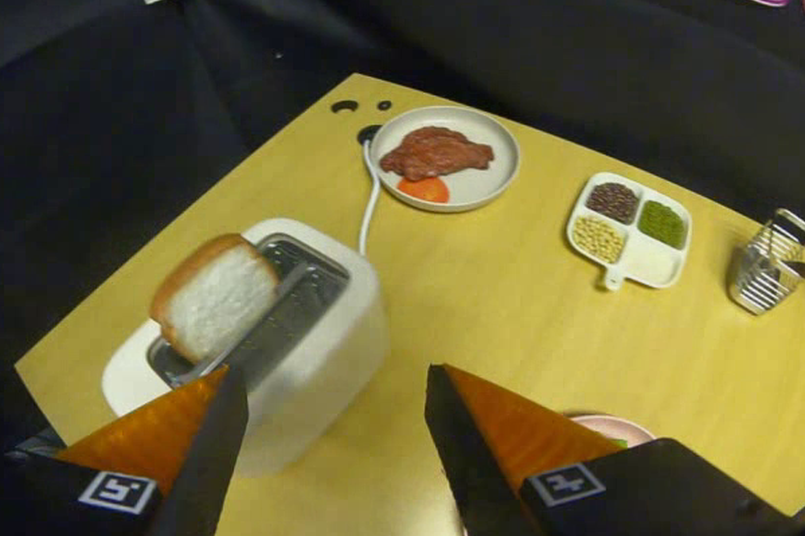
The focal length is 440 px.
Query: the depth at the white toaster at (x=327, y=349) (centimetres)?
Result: 26.7 centimetres
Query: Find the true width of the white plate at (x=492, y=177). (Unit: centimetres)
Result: 21.2 centimetres
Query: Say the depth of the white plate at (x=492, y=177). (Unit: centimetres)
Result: 55.4 centimetres
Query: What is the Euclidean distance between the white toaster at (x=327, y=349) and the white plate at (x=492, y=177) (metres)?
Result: 0.385 metres
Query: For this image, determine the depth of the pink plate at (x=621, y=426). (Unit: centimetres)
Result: 28.6 centimetres
